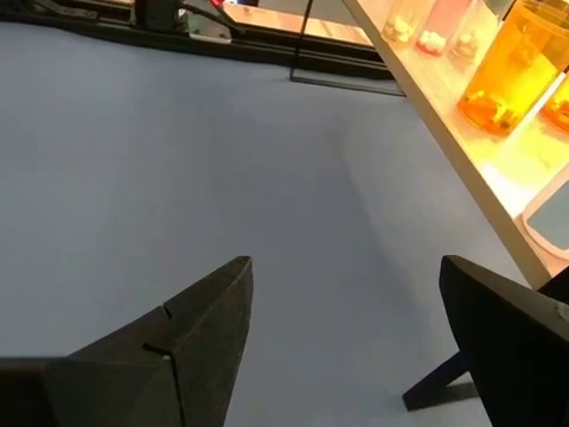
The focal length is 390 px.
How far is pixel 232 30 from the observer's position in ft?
1.636

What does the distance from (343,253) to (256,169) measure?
11.5 cm

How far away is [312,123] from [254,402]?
11.89 inches

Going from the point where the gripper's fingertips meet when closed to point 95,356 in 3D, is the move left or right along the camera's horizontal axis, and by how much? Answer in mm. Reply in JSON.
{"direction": "left", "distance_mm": 47}

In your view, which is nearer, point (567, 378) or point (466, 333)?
point (567, 378)

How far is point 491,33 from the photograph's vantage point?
28.8 cm

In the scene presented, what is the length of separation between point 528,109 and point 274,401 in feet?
0.749

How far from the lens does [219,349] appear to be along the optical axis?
79 millimetres

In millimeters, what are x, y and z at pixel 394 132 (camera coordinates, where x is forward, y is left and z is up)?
(467, -136, 100)

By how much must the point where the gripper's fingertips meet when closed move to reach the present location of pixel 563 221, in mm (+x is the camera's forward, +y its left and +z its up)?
(40, -95, 15)

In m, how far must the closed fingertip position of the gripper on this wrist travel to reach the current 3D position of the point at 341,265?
0.208

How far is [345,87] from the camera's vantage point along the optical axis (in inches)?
20.15

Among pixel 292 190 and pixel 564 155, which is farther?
pixel 292 190

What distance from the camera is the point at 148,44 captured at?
0.461 meters

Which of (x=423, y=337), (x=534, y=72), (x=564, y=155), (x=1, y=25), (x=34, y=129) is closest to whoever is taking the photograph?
(x=534, y=72)

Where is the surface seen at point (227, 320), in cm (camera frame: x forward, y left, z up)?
(8.3, 1.2, -2.3)

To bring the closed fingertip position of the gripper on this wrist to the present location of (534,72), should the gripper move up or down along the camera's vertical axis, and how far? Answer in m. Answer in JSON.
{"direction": "up", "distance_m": 0.093}

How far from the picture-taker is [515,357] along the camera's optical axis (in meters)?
0.074

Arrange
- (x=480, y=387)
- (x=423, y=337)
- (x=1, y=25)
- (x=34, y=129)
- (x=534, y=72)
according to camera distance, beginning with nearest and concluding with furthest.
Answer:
(x=480, y=387), (x=534, y=72), (x=423, y=337), (x=34, y=129), (x=1, y=25)

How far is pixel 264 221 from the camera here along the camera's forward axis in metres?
0.326

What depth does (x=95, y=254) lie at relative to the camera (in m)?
0.274

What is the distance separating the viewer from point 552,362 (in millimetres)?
63

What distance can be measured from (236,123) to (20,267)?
0.748 feet

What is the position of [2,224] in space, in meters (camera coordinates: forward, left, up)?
(0.275, 0.188, -0.008)

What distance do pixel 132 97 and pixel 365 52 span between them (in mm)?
341

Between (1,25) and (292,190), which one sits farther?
(1,25)

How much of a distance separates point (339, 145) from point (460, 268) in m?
0.336
